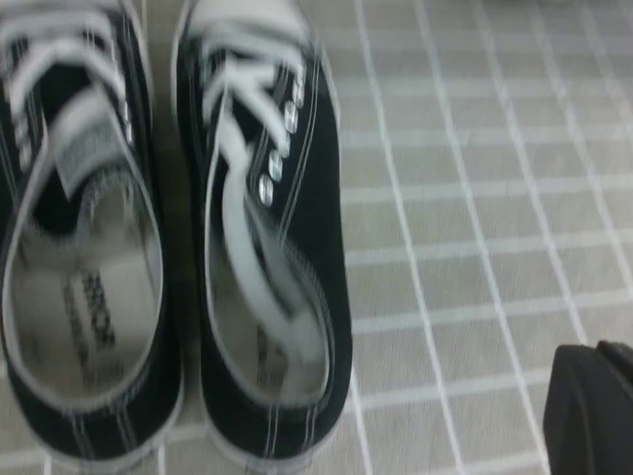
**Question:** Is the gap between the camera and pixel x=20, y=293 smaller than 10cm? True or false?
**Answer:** False

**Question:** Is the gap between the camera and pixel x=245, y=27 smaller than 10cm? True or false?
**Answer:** False

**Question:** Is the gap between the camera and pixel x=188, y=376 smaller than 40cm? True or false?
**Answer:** True

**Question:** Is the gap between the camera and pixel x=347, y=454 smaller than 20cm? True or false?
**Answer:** False

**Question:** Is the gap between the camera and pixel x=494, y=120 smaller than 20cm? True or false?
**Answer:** False

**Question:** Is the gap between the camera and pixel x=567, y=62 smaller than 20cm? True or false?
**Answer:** False

